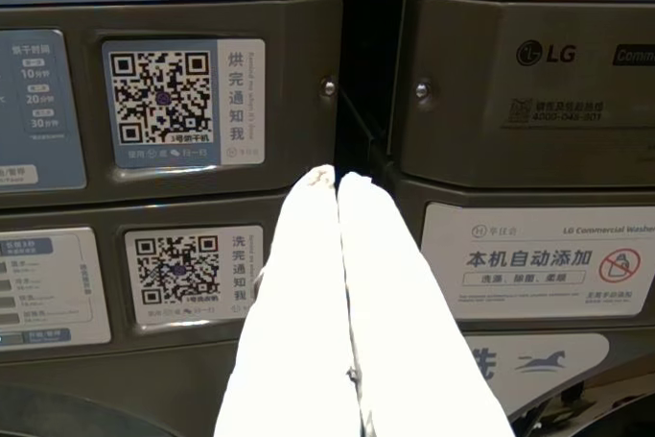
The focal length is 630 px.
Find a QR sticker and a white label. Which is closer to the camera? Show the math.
QR sticker: at (160, 80), depth ≈ 39.9 cm
White label: at (527, 262), depth ≈ 49.3 cm
Comparison: 39.9 < 49.3
Closer to the camera: QR sticker
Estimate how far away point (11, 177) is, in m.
0.412
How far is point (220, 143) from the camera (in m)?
0.426
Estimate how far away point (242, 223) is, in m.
0.462
